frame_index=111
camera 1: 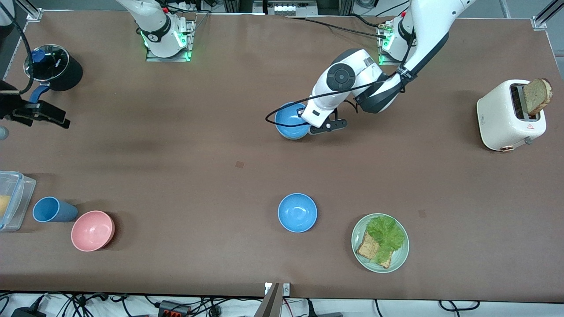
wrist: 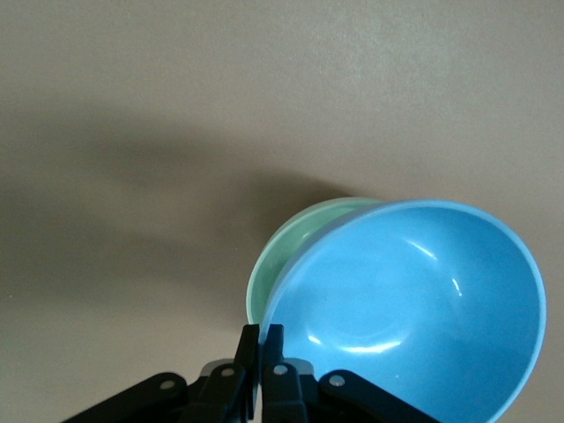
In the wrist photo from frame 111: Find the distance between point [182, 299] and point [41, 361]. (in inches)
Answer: Just about 5.2 inches.
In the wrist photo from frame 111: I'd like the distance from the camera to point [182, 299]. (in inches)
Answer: Depth: 10.5 inches.
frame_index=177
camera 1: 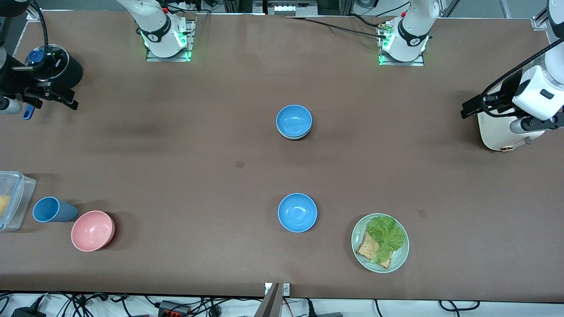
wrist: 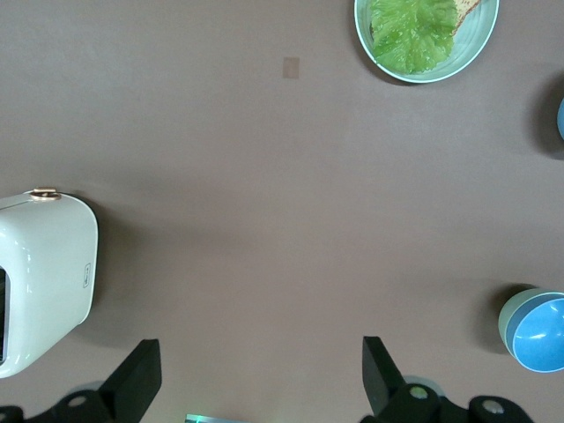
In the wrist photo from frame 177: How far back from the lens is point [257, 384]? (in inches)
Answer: Looks like 24.8 inches.
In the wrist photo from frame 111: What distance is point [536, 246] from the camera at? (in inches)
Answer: Estimated at 10.7 inches.
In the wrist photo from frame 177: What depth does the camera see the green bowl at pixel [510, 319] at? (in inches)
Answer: Depth: 21.4 inches.
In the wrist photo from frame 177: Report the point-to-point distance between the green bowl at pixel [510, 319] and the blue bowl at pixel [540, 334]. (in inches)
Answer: Best guess: 3.2 inches.
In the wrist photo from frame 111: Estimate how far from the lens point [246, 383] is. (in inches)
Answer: Approximately 4.8 inches.
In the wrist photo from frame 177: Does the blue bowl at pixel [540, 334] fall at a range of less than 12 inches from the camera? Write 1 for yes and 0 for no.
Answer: 0
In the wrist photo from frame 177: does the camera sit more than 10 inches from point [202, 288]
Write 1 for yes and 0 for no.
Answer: 1
